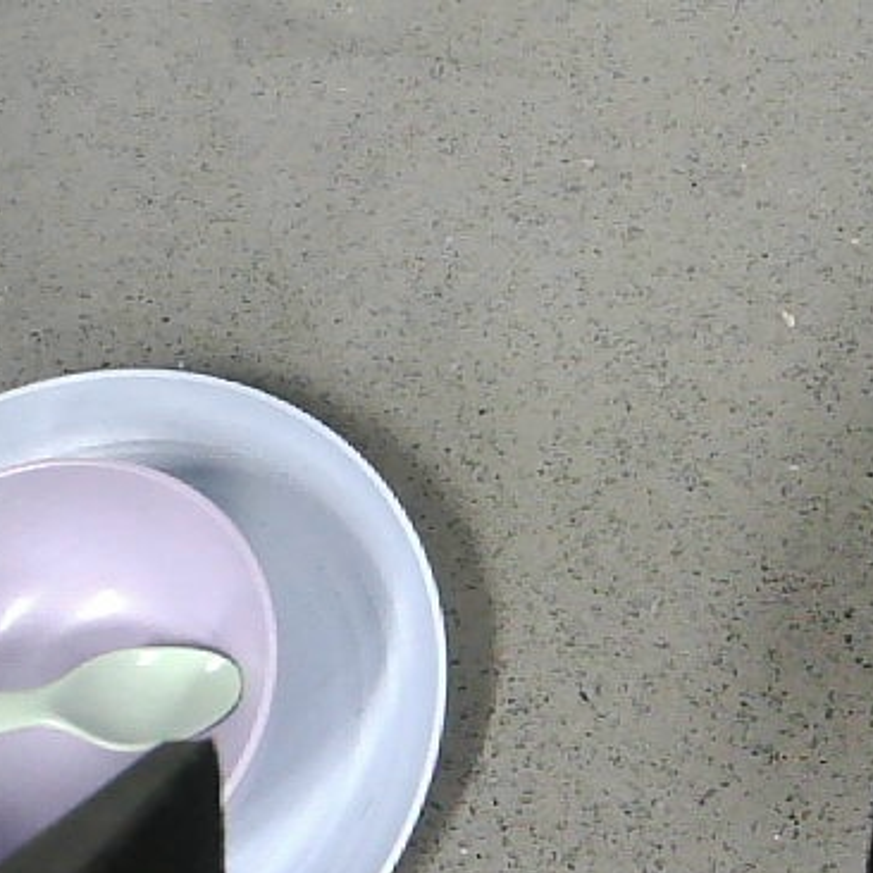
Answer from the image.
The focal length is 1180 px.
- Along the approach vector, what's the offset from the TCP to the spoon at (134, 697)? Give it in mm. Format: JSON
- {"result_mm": 220}
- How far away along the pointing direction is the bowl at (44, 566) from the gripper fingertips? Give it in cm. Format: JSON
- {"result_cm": 25}
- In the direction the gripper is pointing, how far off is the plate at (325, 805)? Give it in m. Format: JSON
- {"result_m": 0.21}
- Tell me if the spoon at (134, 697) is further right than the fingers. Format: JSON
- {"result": false}
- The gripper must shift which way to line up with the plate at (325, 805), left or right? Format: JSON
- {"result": "left"}
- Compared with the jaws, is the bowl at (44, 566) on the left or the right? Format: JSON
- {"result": "left"}
